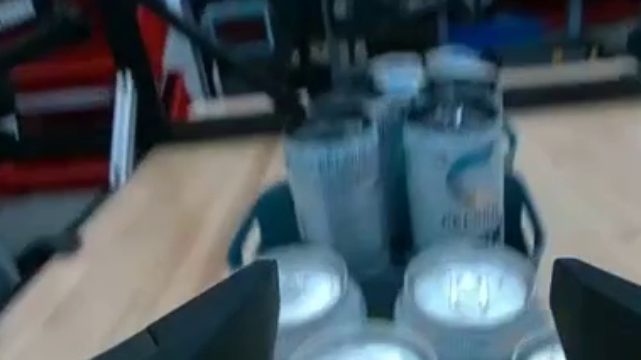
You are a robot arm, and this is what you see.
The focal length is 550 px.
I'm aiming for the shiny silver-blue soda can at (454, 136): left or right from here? right
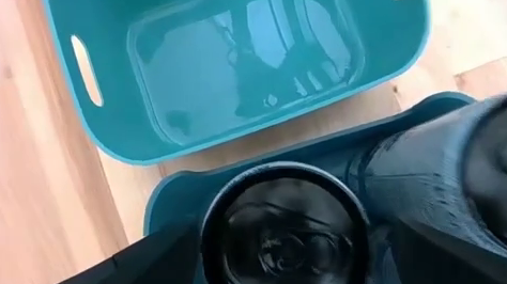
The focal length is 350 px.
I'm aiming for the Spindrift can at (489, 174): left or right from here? right
